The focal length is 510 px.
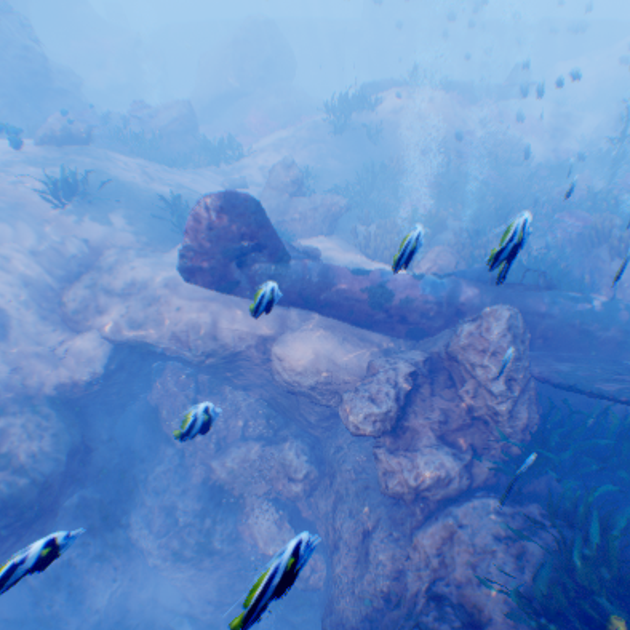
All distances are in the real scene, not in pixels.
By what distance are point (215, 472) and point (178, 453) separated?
137 centimetres

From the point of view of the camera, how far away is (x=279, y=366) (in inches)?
401

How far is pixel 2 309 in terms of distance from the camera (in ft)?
41.0

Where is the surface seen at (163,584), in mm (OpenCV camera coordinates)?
(-4474, 8053, 14452)

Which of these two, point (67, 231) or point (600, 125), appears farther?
point (600, 125)

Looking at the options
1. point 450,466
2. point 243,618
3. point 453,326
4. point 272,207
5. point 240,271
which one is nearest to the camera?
point 243,618

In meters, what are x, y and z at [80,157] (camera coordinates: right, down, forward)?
(-7.75, -5.07, 18.22)

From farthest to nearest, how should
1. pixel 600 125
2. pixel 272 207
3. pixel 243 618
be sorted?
1. pixel 600 125
2. pixel 272 207
3. pixel 243 618

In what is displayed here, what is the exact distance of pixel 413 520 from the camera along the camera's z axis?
8.47 metres

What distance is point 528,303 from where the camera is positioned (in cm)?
1053

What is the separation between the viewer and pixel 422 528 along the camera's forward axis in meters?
7.38

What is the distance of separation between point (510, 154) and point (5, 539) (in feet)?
86.9

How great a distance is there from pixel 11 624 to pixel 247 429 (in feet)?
25.5

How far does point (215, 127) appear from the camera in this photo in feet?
109

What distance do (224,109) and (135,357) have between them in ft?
82.0

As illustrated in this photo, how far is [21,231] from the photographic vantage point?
1411cm

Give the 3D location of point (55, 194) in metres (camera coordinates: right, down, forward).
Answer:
(-7.21, -3.22, 15.15)

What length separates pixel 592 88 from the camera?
37.4 m

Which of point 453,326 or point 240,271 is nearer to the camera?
point 240,271

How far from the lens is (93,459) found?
41.0 feet

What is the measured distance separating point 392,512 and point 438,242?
11.1 metres

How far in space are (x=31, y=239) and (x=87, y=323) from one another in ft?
11.0

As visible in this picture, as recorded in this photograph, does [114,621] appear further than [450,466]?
Yes
